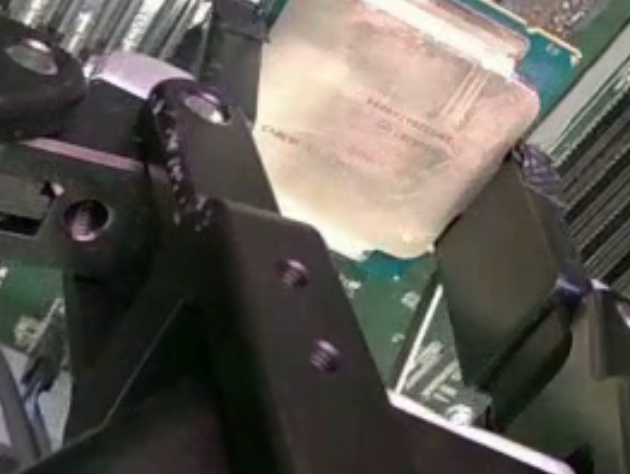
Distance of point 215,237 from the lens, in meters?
0.088 meters
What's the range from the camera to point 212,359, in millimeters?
82 millimeters
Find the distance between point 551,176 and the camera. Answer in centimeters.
14.8 centimeters
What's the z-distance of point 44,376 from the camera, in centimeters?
24.7 centimeters
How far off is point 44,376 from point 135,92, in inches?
5.8 inches
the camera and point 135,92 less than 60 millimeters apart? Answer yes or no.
no
